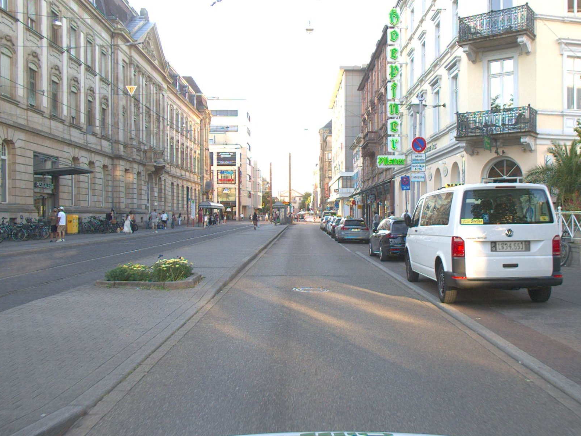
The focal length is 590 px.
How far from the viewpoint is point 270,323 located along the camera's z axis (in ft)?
26.6

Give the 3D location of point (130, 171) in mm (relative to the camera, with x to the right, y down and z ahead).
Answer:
(-15182, -4212, 56244)

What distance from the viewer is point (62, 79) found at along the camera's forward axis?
138ft

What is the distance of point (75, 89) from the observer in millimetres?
44778

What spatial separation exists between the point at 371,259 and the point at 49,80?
2961 centimetres

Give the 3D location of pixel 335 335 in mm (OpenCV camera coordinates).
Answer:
(558, 1398, 7291)

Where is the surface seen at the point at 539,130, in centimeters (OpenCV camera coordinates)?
(1020, -341, 2360)

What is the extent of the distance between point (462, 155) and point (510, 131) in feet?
11.2

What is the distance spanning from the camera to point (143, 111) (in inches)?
2404

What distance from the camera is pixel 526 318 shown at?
322 inches

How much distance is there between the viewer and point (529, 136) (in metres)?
22.6

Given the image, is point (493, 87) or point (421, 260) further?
point (493, 87)

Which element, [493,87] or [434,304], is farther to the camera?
[493,87]

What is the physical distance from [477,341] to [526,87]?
64.9ft

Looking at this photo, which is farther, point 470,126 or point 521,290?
point 470,126

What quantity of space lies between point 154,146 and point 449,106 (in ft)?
141

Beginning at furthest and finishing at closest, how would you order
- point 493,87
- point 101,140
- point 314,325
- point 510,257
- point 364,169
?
point 364,169 → point 101,140 → point 493,87 → point 510,257 → point 314,325

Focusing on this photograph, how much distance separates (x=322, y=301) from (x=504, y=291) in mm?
3602

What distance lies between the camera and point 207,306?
9.71 m

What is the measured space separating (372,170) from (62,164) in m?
29.3

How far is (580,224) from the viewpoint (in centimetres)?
1528

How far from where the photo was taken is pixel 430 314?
8857 millimetres

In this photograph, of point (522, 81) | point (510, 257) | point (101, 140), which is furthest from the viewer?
point (101, 140)
